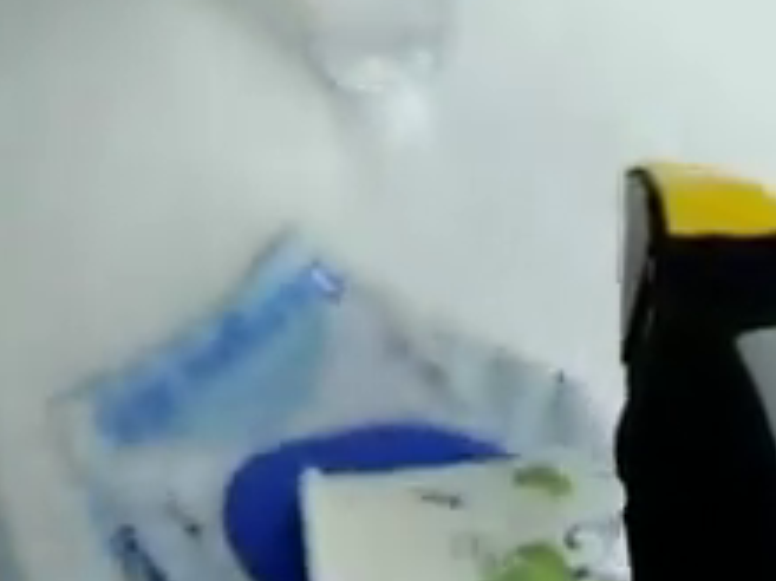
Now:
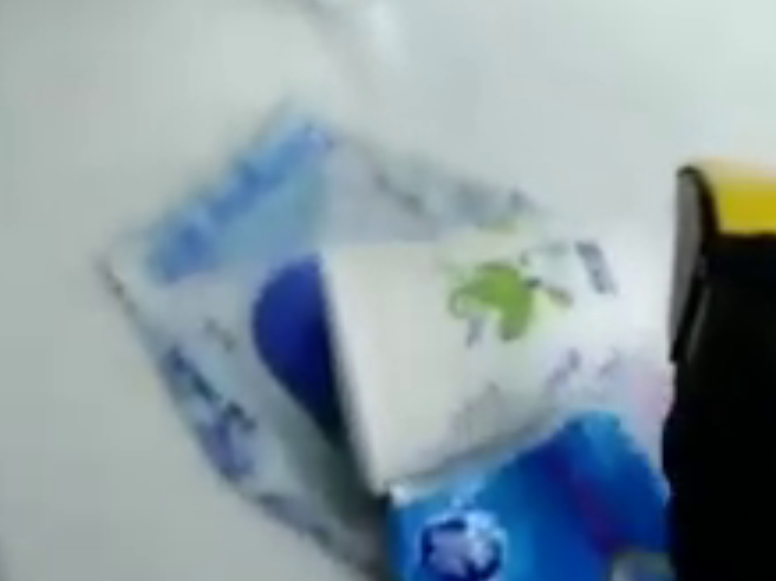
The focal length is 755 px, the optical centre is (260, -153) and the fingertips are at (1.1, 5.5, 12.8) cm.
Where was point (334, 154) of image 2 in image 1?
[342, 303]
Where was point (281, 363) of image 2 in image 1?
[252, 557]
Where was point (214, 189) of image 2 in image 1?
[190, 338]
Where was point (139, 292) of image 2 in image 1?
[88, 455]
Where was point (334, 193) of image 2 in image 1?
[339, 354]
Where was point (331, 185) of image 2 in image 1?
[335, 344]
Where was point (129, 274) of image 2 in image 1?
[77, 432]
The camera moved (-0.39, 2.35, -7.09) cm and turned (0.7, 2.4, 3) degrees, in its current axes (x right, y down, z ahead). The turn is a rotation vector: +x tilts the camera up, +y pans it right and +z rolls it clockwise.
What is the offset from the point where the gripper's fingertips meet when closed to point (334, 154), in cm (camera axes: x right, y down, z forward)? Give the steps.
Same point in image 1: (342, 303)
Lens distortion: too large to triangulate
Depth by eye ≈ 27.0 cm
Right of the camera ≈ 2.8 cm
Down from the camera ≈ 11.7 cm
Offset = (right, down, depth) − fingertips = (2.8, 11.7, 27.0) − (1.1, 5.5, 12.8) = (1.7, 6.2, 14.2) cm
Would the fingertips close on that exact spot? no
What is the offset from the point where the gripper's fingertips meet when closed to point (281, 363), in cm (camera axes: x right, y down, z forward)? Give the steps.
Same point in image 1: (252, 557)
Lens distortion: too large to triangulate
Depth by eye ≈ 19.6 cm
Right of the camera ≈ 0.7 cm
Down from the camera ≈ 16.2 cm
Offset = (right, down, depth) − fingertips = (0.7, 16.2, 19.6) − (1.1, 5.5, 12.8) = (-0.4, 10.7, 6.8) cm
Would the fingertips close on that exact spot? no
